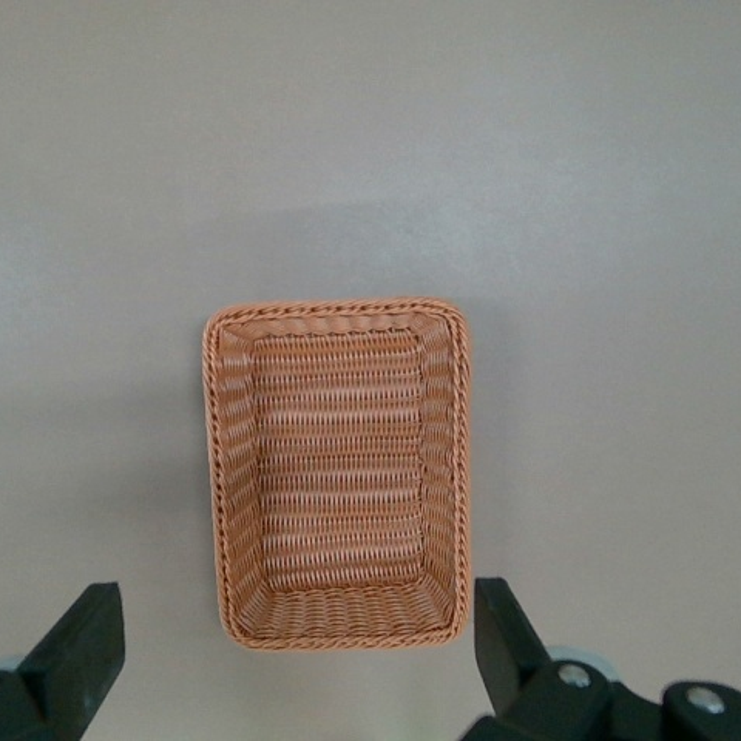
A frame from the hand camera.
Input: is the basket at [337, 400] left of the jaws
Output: No.
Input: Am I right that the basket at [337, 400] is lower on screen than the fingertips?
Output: No.
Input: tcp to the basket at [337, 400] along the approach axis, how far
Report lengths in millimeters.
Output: 444
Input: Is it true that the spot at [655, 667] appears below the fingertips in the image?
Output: Yes.
